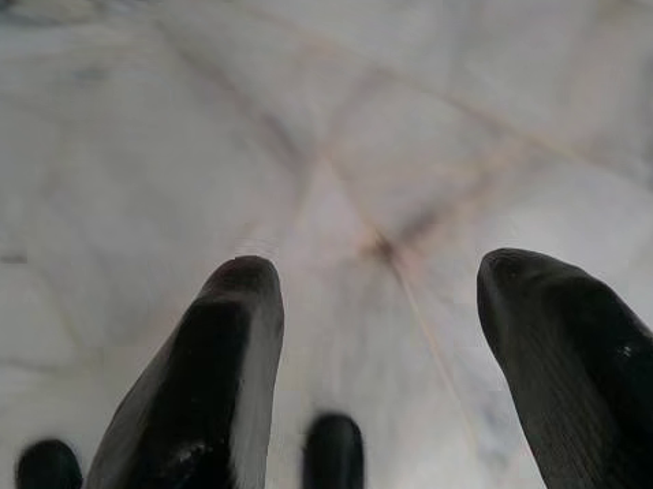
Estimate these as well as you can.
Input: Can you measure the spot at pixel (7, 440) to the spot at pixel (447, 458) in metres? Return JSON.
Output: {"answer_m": 0.507}
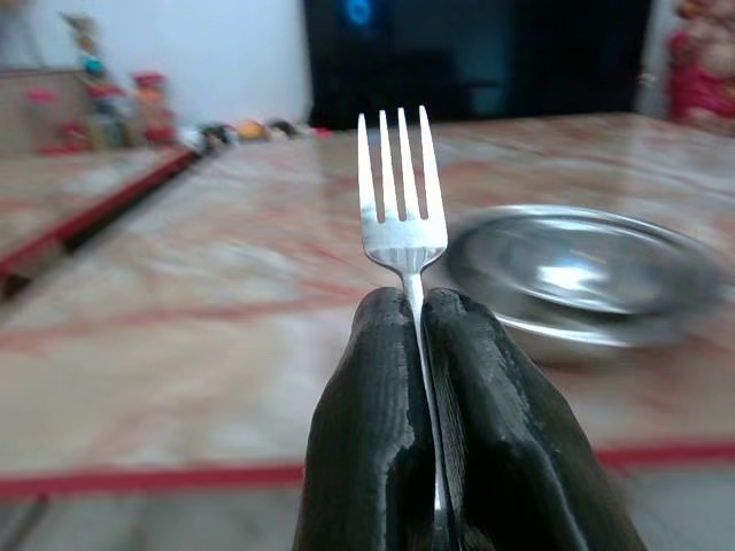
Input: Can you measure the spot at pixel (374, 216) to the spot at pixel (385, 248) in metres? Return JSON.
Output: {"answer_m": 0.012}
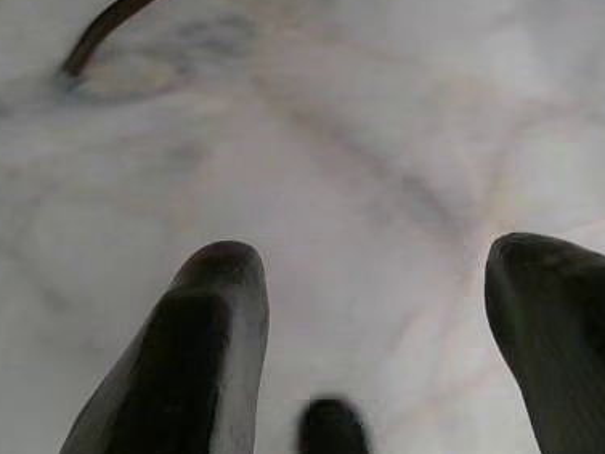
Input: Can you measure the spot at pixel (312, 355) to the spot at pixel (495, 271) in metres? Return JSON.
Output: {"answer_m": 0.575}
